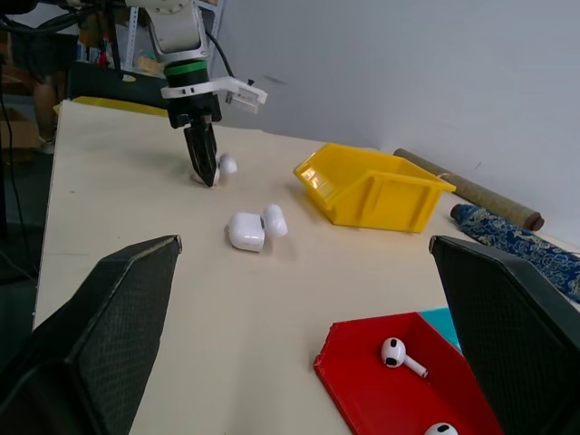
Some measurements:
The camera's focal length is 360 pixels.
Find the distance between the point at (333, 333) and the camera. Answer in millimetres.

Roughly 225 mm.

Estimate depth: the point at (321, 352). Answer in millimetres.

Roughly 227 mm.

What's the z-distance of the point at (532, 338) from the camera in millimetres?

Roughly 62 mm.

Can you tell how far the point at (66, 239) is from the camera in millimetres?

Roughly 278 mm.

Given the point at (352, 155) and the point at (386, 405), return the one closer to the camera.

The point at (386, 405).

